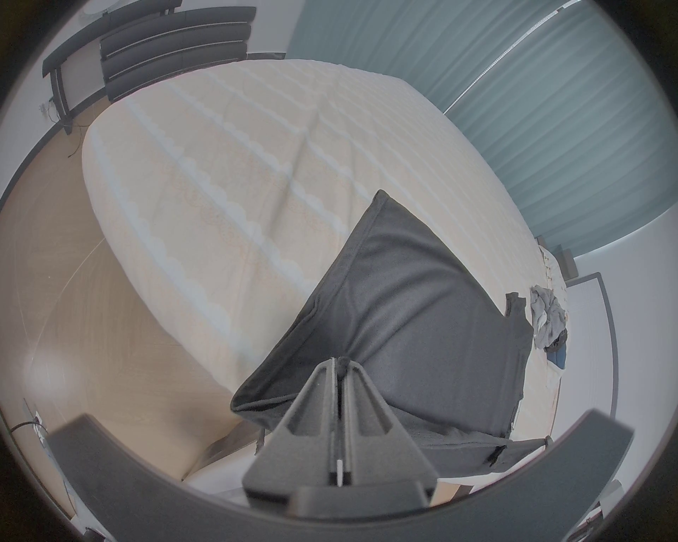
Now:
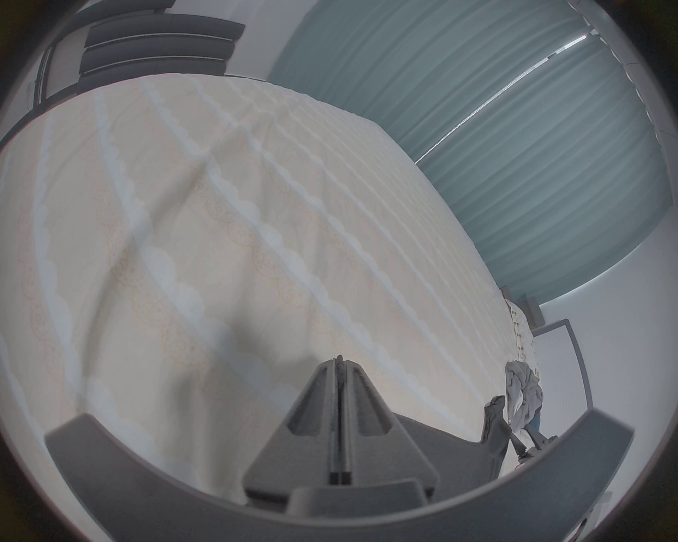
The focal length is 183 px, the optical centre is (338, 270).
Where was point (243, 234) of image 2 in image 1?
[345, 142]
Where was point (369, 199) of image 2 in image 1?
[402, 135]
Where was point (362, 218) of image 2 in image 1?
[400, 144]
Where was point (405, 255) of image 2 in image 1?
[430, 168]
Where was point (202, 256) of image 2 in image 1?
[332, 147]
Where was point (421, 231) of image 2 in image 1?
[444, 159]
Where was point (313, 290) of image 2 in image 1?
[380, 167]
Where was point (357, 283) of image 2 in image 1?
[401, 171]
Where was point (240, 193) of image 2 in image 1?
[337, 127]
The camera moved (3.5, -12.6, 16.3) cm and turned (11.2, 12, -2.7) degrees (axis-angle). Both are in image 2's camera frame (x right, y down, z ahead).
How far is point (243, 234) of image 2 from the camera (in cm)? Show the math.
In image 1: (345, 142)
Lens distortion: too large to triangulate
Depth ≈ 12.7 cm
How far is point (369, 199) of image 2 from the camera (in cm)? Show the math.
In image 1: (402, 135)
Lens distortion: too large to triangulate
Depth ≈ 28.0 cm
